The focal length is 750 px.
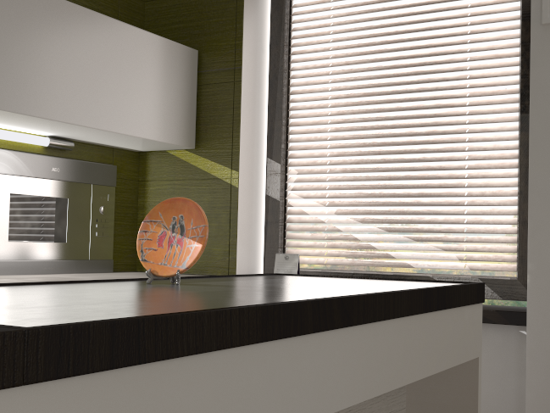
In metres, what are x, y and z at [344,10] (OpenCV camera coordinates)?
(1.15, -3.24, 12.42)

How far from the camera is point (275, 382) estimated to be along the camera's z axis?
1.11 meters

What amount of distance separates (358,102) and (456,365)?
158 cm

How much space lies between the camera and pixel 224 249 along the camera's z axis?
321cm

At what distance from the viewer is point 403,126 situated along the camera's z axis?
9.84 feet

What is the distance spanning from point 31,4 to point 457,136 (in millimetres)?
11147

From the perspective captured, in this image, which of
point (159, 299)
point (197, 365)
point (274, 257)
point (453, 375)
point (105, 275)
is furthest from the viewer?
point (274, 257)

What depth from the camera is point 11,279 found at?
8.51 ft

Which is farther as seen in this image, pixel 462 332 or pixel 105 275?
pixel 105 275

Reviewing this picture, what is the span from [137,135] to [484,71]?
11259 millimetres

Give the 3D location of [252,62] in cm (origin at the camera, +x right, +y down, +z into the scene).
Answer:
(-9, -63, 329)

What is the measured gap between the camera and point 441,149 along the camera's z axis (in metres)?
2.91

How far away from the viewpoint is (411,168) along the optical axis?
298 cm

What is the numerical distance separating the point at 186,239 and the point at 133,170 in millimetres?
1875

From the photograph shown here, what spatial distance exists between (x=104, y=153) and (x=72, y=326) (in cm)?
262

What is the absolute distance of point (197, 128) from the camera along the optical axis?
131 inches

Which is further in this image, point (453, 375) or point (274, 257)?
point (274, 257)

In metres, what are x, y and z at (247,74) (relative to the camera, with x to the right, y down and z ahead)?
(-0.12, -0.57, 3.25)

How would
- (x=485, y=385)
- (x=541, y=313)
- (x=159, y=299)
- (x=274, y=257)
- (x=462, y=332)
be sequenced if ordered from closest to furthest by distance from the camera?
(x=159, y=299) < (x=462, y=332) < (x=541, y=313) < (x=485, y=385) < (x=274, y=257)

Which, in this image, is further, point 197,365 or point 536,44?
point 536,44

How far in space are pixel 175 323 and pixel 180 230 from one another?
30.5 inches

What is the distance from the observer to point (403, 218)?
300cm

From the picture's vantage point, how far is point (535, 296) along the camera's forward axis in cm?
239
